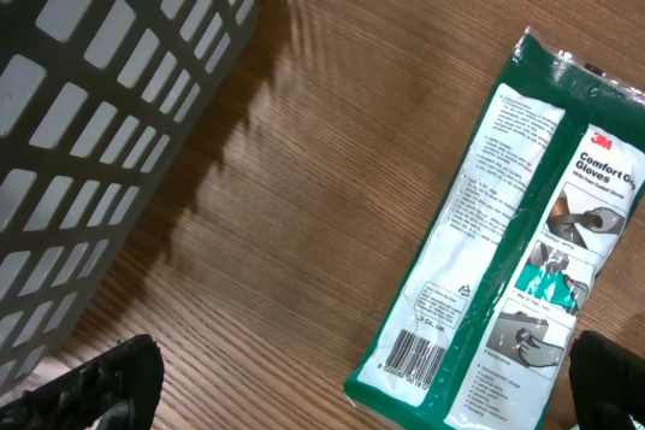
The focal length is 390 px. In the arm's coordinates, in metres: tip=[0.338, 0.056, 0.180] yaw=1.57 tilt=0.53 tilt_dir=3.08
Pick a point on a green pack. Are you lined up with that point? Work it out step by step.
Green pack: at (455, 373)
Going straight down, the gripper lands at: (357, 283)
Gap right in the picture ≈ 0.069 m
Gap up in the picture ≈ -0.061 m
Picture right, in the arm's axes = (cos(yaw), sin(yaw)) = (cos(1.57), sin(1.57)) = (0.001, 1.000)
Picture up, in the arm's axes = (-sin(yaw), cos(yaw)) = (-1.000, 0.001)
Move = gap right × picture right + gap up × picture up = 0.069 × (0.001, 1.000) + (-0.061) × (-1.000, 0.001) = (0.061, 0.069) m
Target = tip + move = (0.338, 0.056) + (0.061, 0.069) = (0.399, 0.125) m
Distance to move = √(0.061² + 0.069²) = 0.092 m
Lined up (within 0.02 m)? 0.092 ≥ 0.02, so no
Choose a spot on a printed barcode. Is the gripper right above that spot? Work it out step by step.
Printed barcode: at (415, 359)
Going straight down, the gripper lands at: (357, 283)
Gap right in the picture ≈ 0.041 m
Gap up in the picture ≈ -0.051 m
Picture right, in the arm's axes = (cos(yaw), sin(yaw)) = (cos(1.57), sin(1.57)) = (0.001, 1.000)
Picture up, in the arm's axes = (-sin(yaw), cos(yaw)) = (-1.000, 0.001)
Move = gap right × picture right + gap up × picture up = 0.041 × (0.001, 1.000) + (-0.051) × (-1.000, 0.001) = (0.051, 0.041) m
Target = tip + move = (0.338, 0.056) + (0.051, 0.041) = (0.389, 0.097) m
Distance to move = √(0.051² + 0.041²) = 0.065 m
Lined up (within 0.02 m)? 0.065 ≥ 0.02, so no
